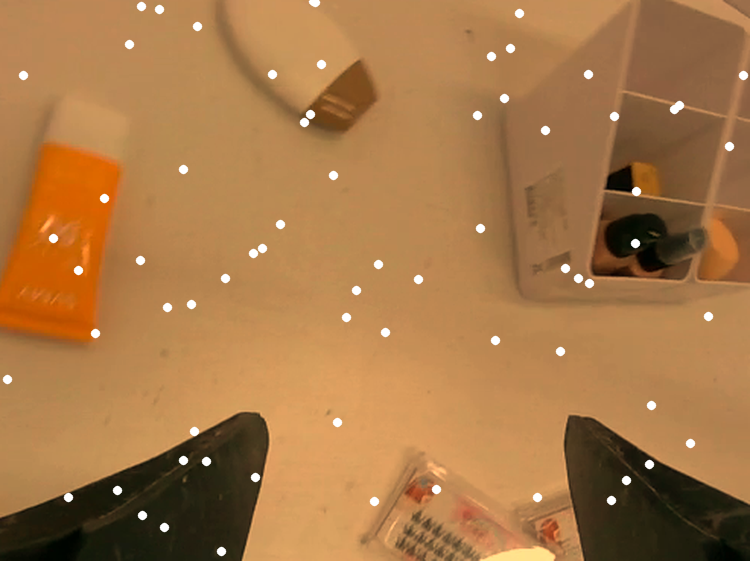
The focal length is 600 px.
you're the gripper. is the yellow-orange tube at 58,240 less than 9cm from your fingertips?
No
